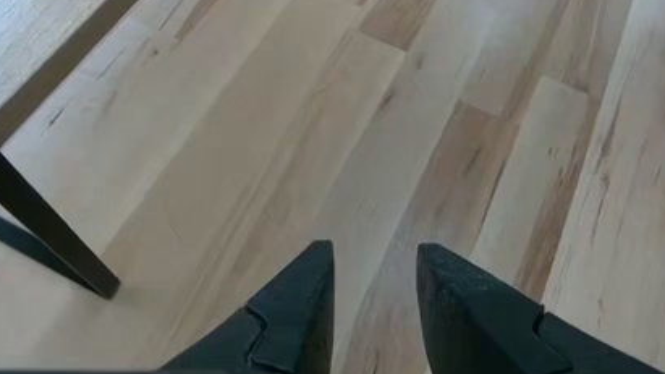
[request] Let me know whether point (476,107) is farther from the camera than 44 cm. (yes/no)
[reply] No.
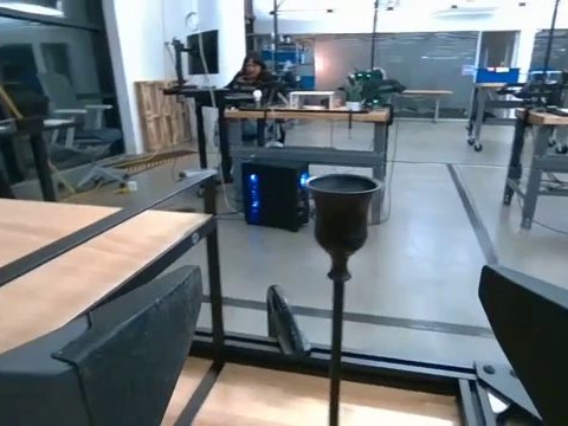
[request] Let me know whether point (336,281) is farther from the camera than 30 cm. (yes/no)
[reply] No.
